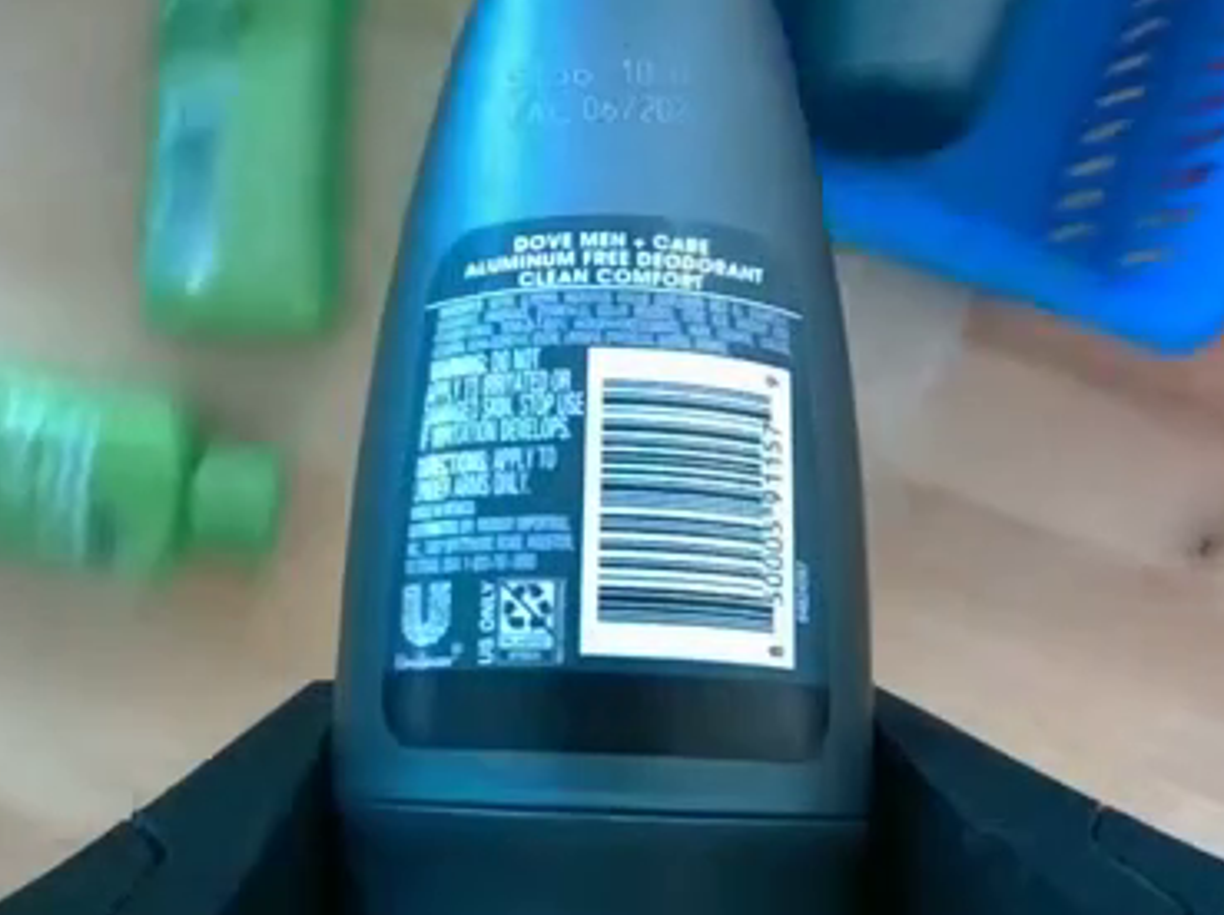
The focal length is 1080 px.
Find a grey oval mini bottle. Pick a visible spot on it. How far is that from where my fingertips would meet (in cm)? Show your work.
Where the fingertips would meet: pixel (606, 747), depth ≈ 10.9 cm
Grey oval mini bottle: pixel (602, 396), depth ≈ 8.0 cm
Forward = object depth - fingertip depth = 8.0 - 10.9 = -2.9 cm
Right of the fingertips ≈ -0.3 cm
Down from the fingertips ≈ -3.1 cm
Straight-line distance = √(forward² + right² + down²) = √((-2.9)² + (-0.3)² + (-3.1)²) = 4.3 cm
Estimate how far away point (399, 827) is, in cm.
7.9
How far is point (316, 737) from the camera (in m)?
0.09
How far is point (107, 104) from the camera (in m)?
0.21
